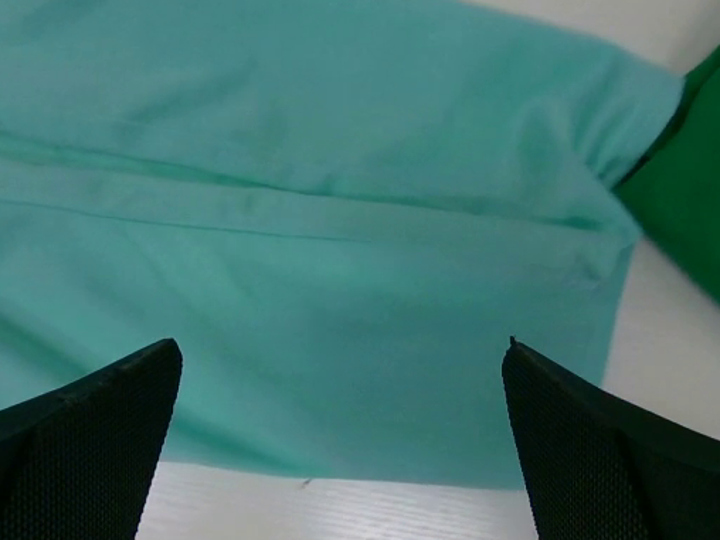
Prompt: How far is point (143, 238) located from point (695, 345)? Report lengths in cm. No need to be exact. Format: JSON
Response: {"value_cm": 27}

Prompt: checking depth order, point (47, 47) or point (396, 462) nearer the camera? Format: JSON
Response: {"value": "point (47, 47)"}

Prompt: Compute the depth of point (143, 238) in camera coordinates. Report lengths in cm. No need to be exact. Format: JSON
Response: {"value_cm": 23}

Prompt: From point (396, 462), how far is point (475, 260)? Report lengths in cm. No need to be exact. Format: JSON
Response: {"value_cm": 10}

